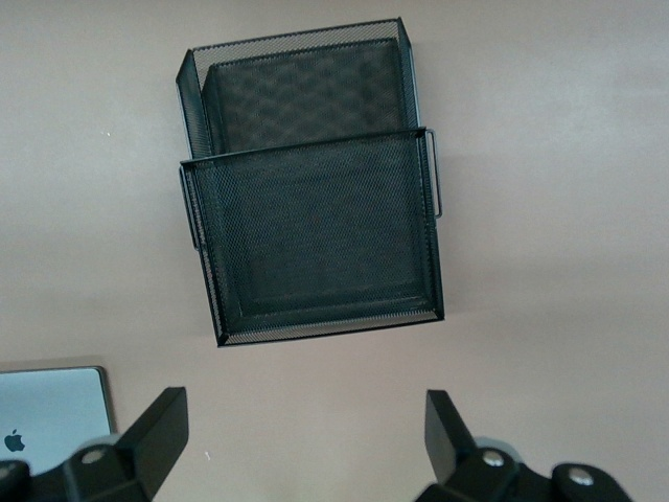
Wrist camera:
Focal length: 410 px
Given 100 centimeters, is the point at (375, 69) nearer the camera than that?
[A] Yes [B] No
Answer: [A]
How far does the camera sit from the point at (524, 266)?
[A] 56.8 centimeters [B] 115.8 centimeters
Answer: [A]
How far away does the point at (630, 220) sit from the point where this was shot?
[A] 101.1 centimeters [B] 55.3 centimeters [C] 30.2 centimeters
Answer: [B]
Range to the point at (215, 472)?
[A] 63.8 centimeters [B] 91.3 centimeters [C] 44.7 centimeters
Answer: [A]
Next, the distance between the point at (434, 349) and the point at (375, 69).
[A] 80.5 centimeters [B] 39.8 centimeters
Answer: [B]
